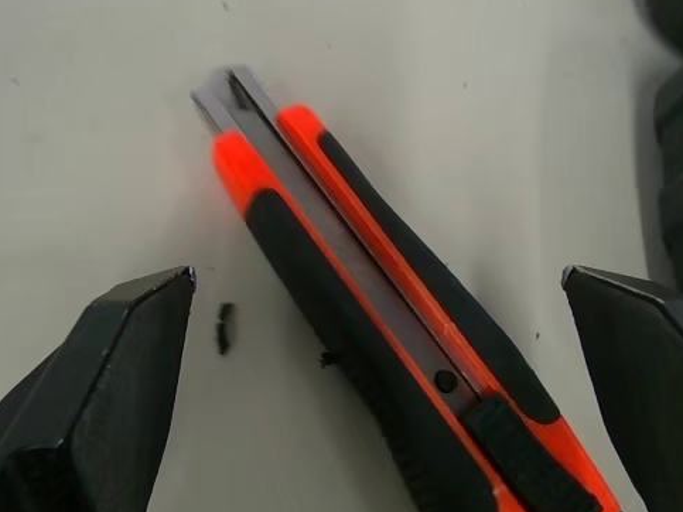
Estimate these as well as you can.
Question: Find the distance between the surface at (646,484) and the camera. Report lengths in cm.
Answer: roughly 7.6 centimetres

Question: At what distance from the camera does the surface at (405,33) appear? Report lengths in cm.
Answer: roughly 16.2 centimetres

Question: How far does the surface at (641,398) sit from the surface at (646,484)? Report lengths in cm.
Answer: roughly 1.2 centimetres

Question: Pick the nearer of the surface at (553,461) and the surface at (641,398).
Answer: the surface at (641,398)

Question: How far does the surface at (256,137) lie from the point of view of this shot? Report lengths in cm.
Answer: roughly 13.1 centimetres

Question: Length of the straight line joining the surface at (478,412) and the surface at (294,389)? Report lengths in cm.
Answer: roughly 3.6 centimetres

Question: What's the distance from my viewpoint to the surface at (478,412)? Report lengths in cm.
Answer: roughly 10.8 centimetres

